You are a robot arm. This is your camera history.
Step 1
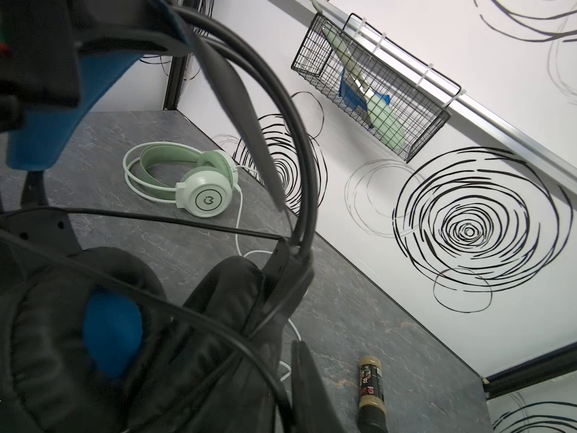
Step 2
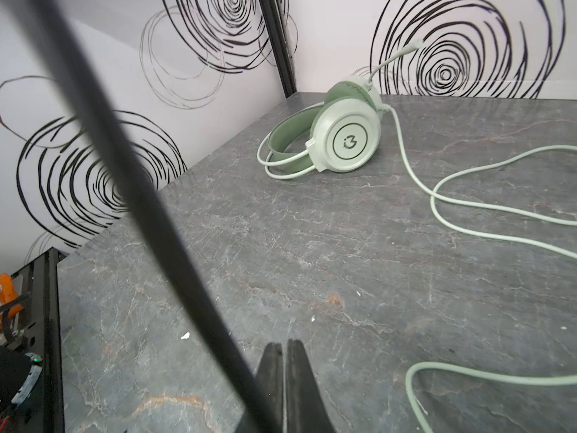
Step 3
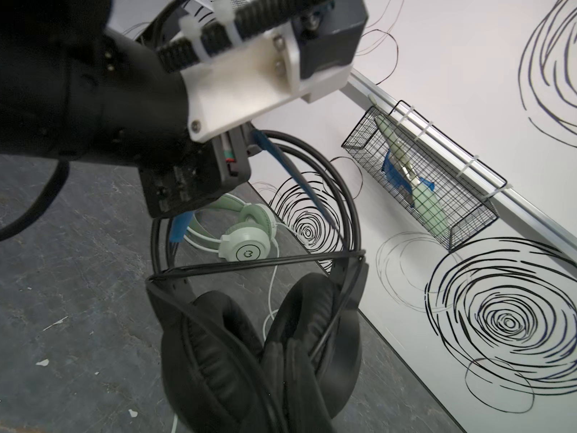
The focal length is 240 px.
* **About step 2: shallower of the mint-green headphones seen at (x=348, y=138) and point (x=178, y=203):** mint-green headphones seen at (x=348, y=138)
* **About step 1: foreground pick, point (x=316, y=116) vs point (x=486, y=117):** point (x=486, y=117)
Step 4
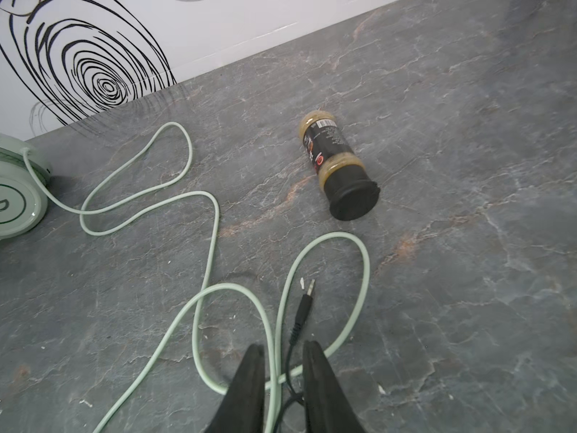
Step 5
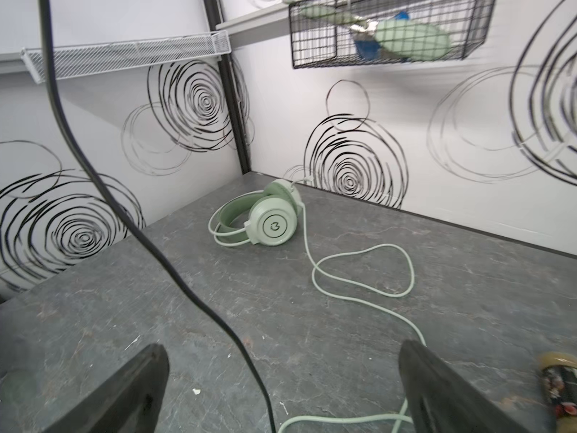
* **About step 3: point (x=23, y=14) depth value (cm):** 7
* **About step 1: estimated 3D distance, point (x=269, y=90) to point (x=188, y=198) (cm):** 38
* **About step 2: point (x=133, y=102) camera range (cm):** 52
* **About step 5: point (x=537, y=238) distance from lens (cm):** 46
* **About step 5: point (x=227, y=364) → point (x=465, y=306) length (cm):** 35
